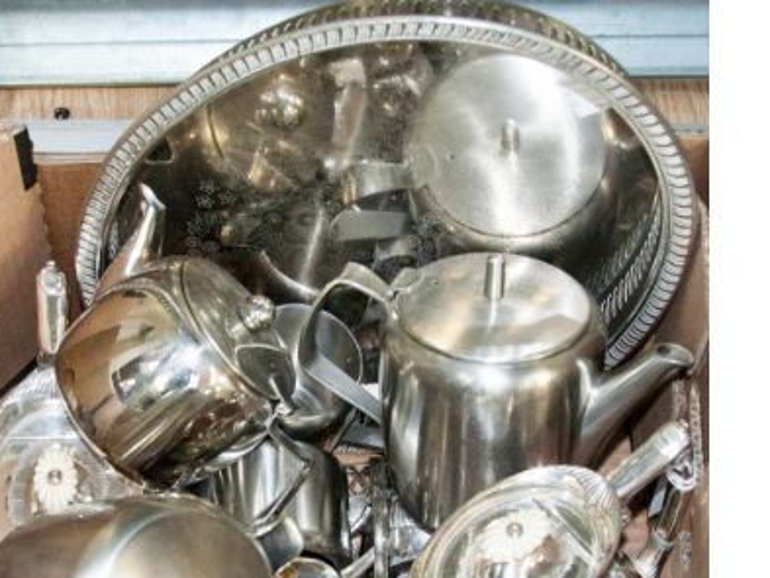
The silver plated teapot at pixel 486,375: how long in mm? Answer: I'd say 223 millimetres.
